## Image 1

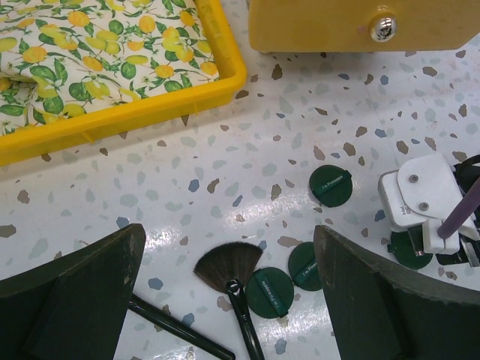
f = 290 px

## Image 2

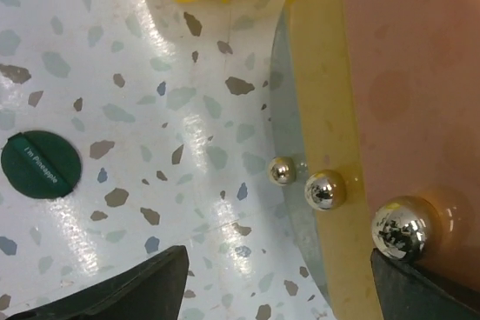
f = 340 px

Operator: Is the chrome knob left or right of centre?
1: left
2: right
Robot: 2
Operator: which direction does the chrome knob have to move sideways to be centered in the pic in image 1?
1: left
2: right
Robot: 1
